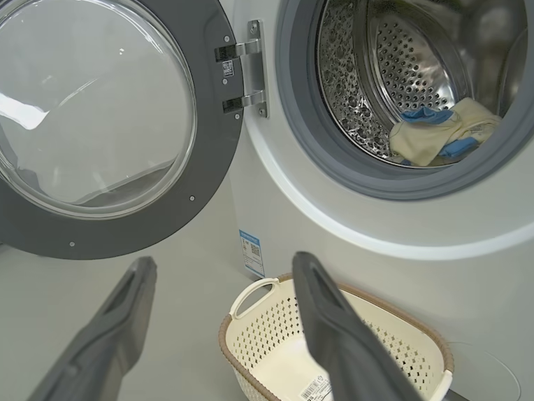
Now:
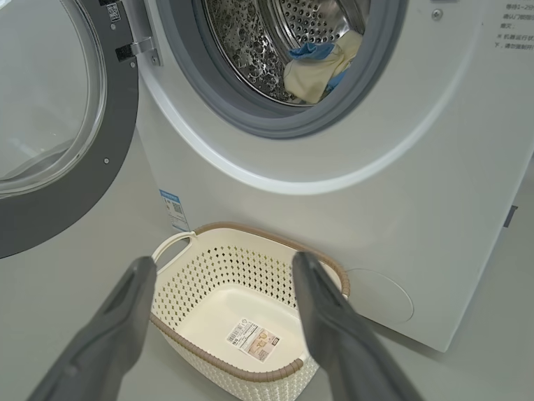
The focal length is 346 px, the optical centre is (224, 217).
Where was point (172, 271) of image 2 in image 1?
[252, 316]
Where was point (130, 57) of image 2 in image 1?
[237, 109]
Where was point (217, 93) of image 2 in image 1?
[322, 148]
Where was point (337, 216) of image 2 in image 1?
[444, 285]
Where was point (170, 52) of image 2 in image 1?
[280, 105]
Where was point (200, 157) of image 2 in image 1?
[293, 205]
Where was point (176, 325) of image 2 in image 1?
[249, 371]
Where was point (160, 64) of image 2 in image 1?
[266, 116]
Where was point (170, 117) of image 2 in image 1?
[267, 164]
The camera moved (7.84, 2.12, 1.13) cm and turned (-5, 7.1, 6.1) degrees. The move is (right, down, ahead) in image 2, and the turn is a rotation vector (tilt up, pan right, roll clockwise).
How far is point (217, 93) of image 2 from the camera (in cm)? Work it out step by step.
In image 1: (322, 148)
Lens distortion: small
With the camera's turn undone = (322, 148) rotated by (5, -7.1, -6.1) degrees = (269, 110)
Disparity in x = 269 − 217 = 52 px
Pixels from centre = 269 − 224 = 45 px
Depth = (focal length × move right − pixels from centre × move ahead) ÷ disparity = (346 × 7.84 − 45 × 1.13) ÷ 52 = (2712.64 − 50.85) ÷ 52 = 2661.79 ÷ 52 = 51.2 cm
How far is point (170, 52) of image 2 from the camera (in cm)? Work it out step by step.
In image 1: (280, 105)
Lens distortion: small
With the camera's turn undone = (280, 105) rotated by (5, -7.1, -6.1) degrees = (224, 69)
Disparity in x = 224 − 170 = 54 px
Pixels from centre = 224 − 224 = 0 px
Depth = (focal length × move right − pixels from centre × move ahead) ÷ disparity = (346 × 7.84 − 0 × 1.13) ÷ 54 = (2712.64 − 0) ÷ 54 = 2712.64 ÷ 54 = 50.2 cm
